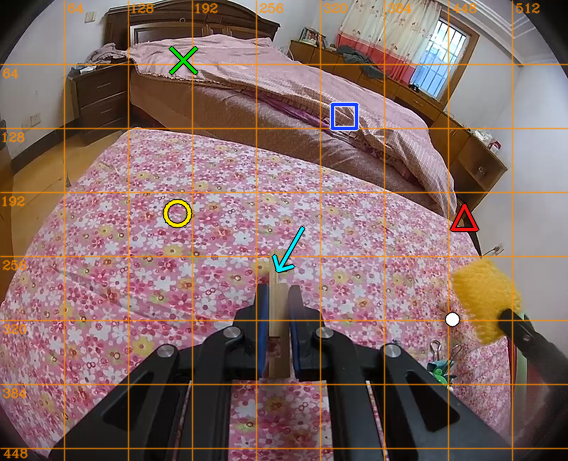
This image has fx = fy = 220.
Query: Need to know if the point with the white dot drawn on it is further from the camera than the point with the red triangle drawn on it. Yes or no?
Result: No
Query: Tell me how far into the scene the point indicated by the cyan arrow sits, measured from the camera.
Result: 138mm
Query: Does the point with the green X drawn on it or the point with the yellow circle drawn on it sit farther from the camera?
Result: The point with the green X drawn on it
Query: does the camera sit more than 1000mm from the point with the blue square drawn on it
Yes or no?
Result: No
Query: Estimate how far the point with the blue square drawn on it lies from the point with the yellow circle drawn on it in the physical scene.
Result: 656mm
